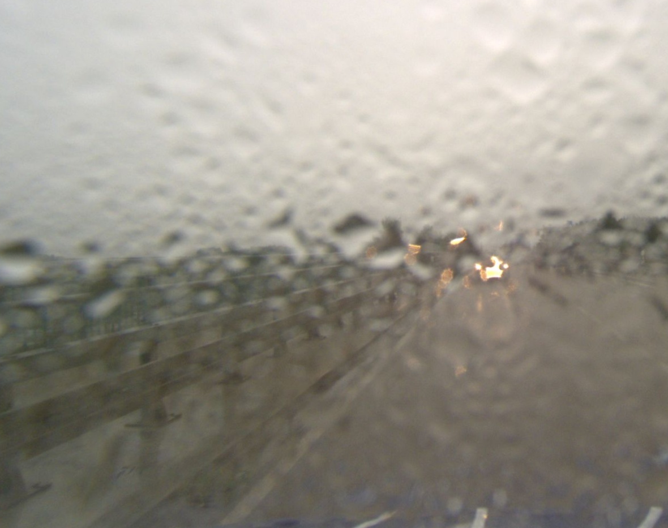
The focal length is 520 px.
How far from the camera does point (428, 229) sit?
7787cm

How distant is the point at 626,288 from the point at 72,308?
47.7 ft

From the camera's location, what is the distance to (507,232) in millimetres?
61467

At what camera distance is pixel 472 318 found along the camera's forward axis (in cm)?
1145

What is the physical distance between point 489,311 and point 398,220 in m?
48.9

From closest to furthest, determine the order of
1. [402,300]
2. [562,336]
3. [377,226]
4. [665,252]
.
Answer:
1. [562,336]
2. [402,300]
3. [665,252]
4. [377,226]

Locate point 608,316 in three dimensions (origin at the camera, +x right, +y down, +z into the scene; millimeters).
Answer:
(5739, 1142, 9842)

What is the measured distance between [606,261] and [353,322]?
22.1 meters

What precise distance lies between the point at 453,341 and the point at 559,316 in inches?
121

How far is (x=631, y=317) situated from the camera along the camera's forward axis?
957 cm

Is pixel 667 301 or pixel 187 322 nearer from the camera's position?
pixel 187 322

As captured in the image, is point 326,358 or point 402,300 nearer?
point 326,358

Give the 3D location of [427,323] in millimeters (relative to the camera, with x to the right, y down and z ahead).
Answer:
(2064, 1301, 11141)

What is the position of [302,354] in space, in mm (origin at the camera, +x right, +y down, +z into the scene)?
(-378, 1365, 8312)

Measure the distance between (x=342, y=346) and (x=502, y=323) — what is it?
3.38m

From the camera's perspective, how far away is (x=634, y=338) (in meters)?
7.43

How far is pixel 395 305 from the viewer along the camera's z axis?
1481cm

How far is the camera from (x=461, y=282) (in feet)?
79.6

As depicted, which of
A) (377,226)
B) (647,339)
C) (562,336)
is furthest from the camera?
(377,226)

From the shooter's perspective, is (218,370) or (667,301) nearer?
(218,370)

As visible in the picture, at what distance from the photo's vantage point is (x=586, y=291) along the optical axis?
14.7 meters

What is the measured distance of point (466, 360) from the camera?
23.7ft

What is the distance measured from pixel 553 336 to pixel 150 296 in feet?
21.8
